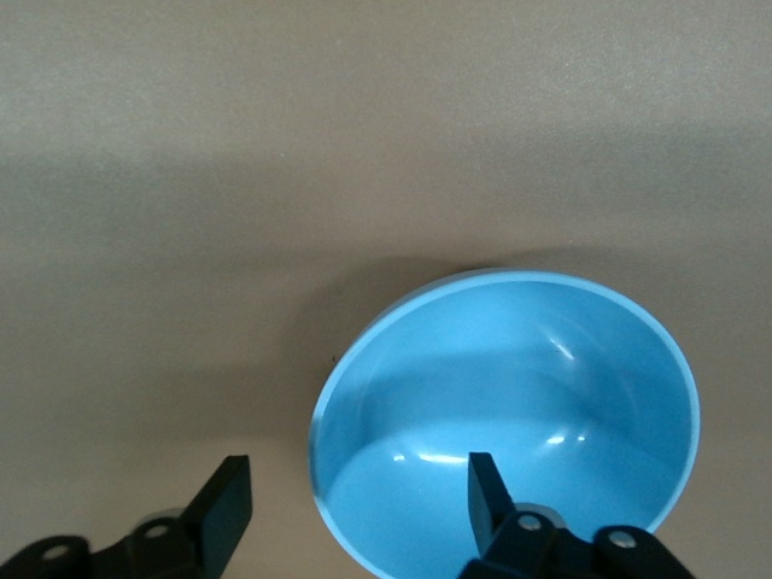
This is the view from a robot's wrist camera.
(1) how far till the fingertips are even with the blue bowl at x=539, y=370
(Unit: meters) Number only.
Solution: 0.035
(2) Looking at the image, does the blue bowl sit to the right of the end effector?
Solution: yep
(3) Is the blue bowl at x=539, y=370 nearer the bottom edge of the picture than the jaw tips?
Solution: nope
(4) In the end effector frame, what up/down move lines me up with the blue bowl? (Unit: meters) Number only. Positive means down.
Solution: -0.027
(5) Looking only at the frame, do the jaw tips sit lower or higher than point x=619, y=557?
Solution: higher
